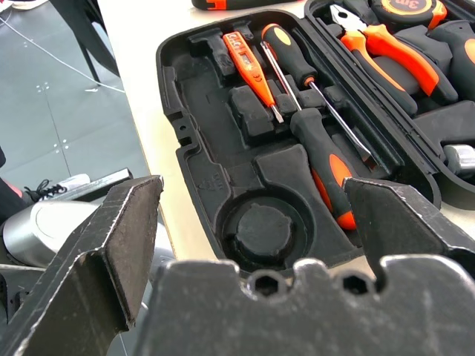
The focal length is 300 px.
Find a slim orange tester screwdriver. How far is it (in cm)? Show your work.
Location: (245, 59)
Edge pixels: (246, 82), (263, 73)
Size in pixels = sqrt((263 - 246)^2 + (82 - 73)^2) = 19 px
Physical size: about 1.5 cm
Distance = focal length * physical size / size in pixels = 300 * 1.5 / 19 = 23.7 cm
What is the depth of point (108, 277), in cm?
6.1
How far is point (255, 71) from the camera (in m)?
0.244
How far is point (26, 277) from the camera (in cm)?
28.6
